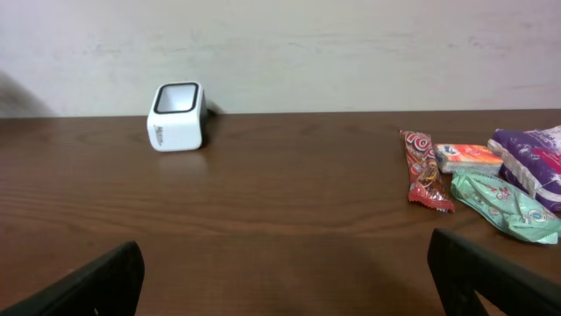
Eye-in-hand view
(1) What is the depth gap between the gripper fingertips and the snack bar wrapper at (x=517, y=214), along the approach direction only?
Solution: 169 mm
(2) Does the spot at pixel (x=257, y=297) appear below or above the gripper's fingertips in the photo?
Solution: Below
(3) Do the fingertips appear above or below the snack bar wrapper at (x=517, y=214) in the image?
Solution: Below
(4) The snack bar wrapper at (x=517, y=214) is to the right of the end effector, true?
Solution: Yes
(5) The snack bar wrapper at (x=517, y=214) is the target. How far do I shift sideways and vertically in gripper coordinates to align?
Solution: Right: 246 mm and down: 103 mm
